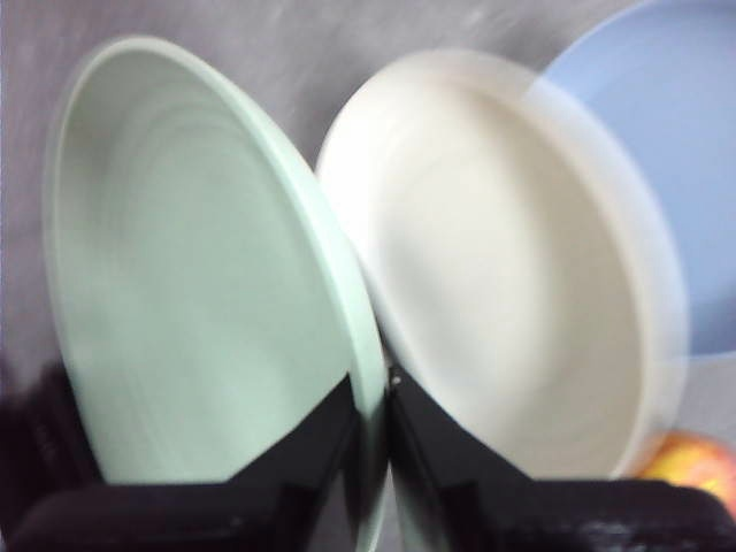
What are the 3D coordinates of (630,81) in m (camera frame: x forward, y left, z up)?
(0.297, -0.143, 0.111)

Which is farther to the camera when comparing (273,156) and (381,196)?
(381,196)

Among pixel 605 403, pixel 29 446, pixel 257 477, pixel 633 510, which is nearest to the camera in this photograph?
pixel 633 510

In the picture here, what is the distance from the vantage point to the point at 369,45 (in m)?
0.388

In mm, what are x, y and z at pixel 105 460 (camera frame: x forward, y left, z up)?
(238, 123, -83)

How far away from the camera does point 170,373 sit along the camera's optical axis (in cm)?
21.4

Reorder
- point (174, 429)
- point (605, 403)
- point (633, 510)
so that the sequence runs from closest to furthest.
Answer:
1. point (633, 510)
2. point (605, 403)
3. point (174, 429)

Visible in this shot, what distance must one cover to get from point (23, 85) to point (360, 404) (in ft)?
1.145

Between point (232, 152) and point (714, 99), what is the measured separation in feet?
0.848

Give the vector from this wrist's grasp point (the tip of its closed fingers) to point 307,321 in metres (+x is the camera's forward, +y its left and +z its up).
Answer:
(0.024, 0.021, 0.014)

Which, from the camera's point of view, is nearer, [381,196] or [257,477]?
[257,477]

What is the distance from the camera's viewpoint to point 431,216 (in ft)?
0.831

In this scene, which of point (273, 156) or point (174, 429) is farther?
point (174, 429)

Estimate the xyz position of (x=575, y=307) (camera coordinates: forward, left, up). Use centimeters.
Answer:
(19.8, -7.5, -1.2)

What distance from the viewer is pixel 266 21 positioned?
14.79 inches

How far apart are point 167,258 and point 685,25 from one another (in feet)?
0.904

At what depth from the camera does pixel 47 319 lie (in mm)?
302

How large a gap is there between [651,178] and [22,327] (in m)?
0.373

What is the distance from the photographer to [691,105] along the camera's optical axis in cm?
28.4

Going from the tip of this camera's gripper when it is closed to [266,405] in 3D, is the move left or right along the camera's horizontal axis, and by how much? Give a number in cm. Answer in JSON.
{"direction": "left", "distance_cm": 3.8}

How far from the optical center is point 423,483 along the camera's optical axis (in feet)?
0.258

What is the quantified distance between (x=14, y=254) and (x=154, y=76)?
0.210 m

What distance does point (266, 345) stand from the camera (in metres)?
0.175

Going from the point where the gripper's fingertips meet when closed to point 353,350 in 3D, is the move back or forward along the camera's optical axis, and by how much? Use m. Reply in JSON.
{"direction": "back", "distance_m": 0.029}

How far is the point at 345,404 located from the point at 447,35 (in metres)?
0.369

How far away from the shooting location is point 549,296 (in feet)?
0.696

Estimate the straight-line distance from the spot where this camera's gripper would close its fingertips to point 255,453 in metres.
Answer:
0.079
